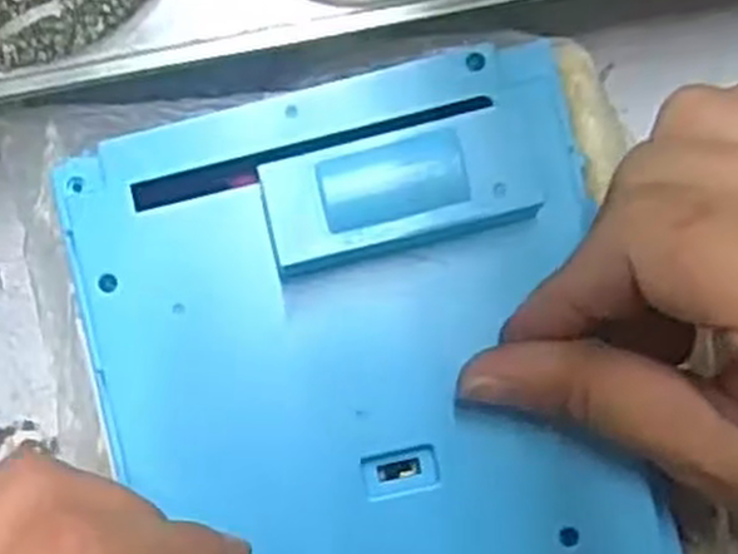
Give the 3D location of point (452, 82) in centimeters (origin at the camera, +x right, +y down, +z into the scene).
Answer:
(1.9, -4.5, 25.0)

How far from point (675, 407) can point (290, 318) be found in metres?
0.09

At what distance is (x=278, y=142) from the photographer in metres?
0.25

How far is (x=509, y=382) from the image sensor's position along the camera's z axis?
221 millimetres

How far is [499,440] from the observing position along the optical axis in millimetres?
239

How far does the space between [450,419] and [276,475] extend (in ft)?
0.14

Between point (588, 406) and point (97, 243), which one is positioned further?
point (97, 243)

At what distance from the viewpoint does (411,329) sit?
0.24m

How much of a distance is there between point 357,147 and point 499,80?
0.04 m

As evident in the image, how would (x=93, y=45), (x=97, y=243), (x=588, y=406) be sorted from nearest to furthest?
1. (x=588, y=406)
2. (x=97, y=243)
3. (x=93, y=45)

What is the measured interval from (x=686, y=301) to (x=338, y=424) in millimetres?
82

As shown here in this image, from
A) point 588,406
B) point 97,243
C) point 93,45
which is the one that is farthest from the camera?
point 93,45

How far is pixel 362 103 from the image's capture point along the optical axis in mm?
249

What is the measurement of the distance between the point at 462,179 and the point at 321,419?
2.50 inches

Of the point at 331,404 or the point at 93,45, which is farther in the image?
the point at 93,45

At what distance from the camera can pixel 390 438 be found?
0.24 metres

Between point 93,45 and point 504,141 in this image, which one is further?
point 93,45

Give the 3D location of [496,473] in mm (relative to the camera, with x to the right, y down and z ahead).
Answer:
(30, 46, 238)

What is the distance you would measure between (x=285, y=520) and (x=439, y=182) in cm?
8.6

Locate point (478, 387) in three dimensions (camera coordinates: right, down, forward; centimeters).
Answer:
(2.3, 2.5, 22.3)

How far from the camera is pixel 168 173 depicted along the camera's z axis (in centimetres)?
24.6

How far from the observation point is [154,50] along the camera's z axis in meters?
0.27

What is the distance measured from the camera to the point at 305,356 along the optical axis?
0.24m
